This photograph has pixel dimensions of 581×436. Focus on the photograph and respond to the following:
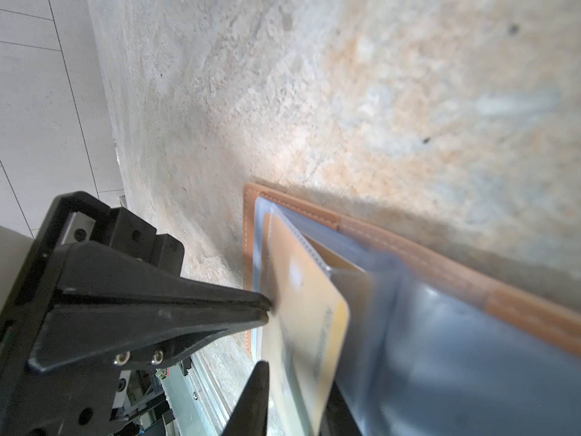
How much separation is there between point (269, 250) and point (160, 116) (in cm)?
18.2

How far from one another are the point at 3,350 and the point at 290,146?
0.126m

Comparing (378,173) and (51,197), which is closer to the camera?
(378,173)

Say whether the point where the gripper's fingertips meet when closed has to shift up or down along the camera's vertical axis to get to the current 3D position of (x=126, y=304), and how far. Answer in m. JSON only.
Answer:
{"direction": "up", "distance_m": 0.026}

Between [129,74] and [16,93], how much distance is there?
313mm

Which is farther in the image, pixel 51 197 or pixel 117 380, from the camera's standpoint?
pixel 51 197

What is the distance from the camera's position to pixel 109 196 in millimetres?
544

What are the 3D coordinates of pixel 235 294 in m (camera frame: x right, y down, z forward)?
(-0.022, 0.029, 0.095)

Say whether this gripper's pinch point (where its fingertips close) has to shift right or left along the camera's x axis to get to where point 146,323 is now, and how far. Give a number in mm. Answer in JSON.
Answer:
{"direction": "left", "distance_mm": 49}

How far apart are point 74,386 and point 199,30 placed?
166mm

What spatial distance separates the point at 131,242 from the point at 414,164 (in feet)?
0.474

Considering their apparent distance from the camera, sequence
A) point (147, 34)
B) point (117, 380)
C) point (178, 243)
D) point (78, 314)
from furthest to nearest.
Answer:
point (147, 34) → point (178, 243) → point (117, 380) → point (78, 314)

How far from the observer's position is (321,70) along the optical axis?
0.080m

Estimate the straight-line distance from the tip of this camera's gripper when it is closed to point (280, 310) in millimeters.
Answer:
23

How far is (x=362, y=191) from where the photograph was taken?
77 mm

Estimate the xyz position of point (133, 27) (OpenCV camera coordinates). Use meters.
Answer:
(-0.137, -0.155, 0.222)

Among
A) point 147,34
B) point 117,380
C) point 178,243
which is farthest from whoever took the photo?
point 147,34

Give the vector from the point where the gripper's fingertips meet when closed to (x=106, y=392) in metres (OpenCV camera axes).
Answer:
(-0.082, 0.019, 0.016)

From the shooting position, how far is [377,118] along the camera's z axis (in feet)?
0.227

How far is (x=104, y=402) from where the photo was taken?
10.5cm

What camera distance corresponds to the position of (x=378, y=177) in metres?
0.072

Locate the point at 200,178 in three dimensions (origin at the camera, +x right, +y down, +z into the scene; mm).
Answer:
(-65, -25, 175)

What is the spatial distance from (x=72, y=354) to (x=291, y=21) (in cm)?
12.9

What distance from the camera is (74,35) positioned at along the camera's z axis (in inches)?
16.56

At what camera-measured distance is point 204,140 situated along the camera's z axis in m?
0.158

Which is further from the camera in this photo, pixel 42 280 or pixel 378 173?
pixel 42 280

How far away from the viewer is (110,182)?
1.753ft
